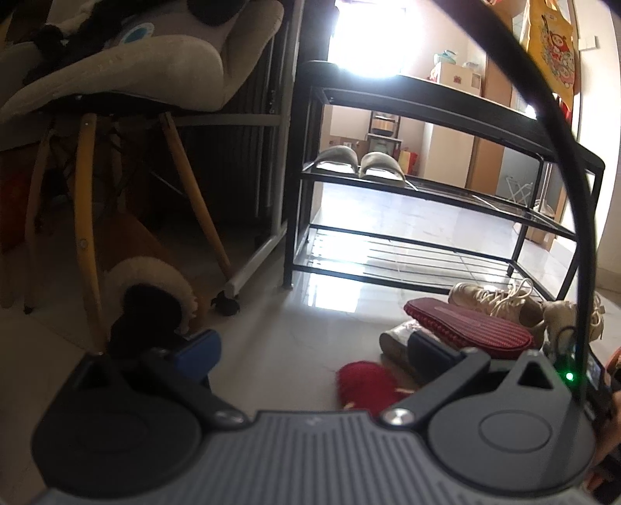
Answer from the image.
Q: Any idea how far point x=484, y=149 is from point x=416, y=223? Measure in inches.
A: 71.0
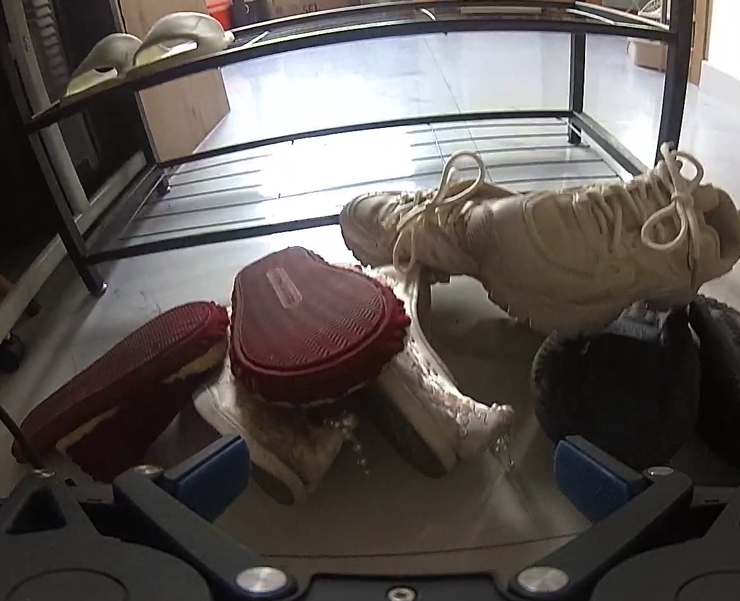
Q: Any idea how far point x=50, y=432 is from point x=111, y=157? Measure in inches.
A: 23.8
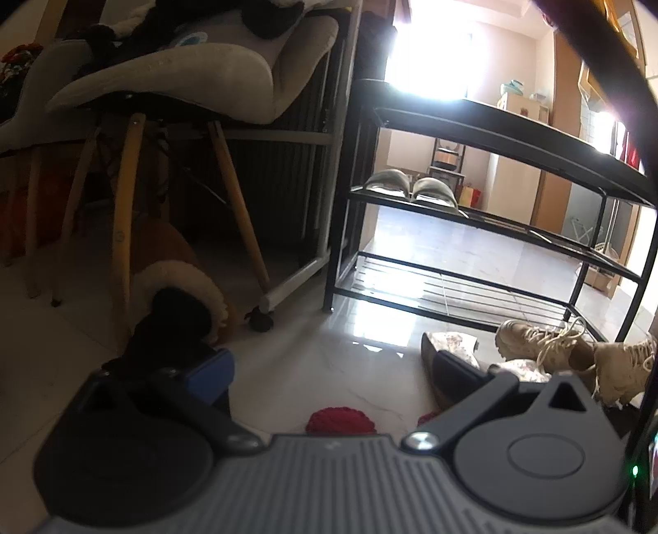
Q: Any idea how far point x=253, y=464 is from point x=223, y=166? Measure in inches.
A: 22.1
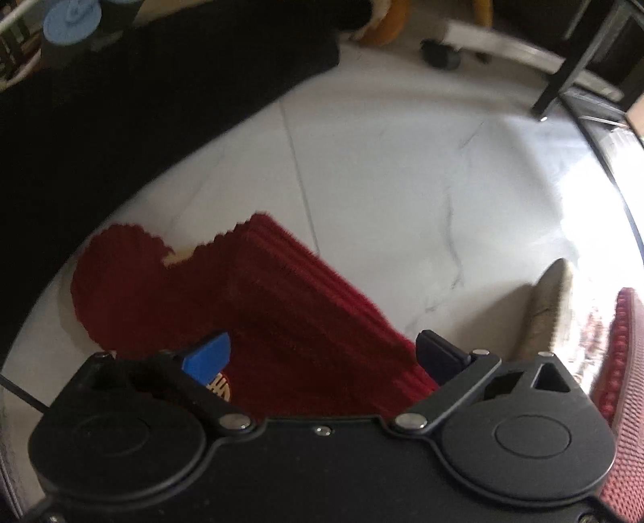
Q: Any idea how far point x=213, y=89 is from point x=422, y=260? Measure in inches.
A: 8.8
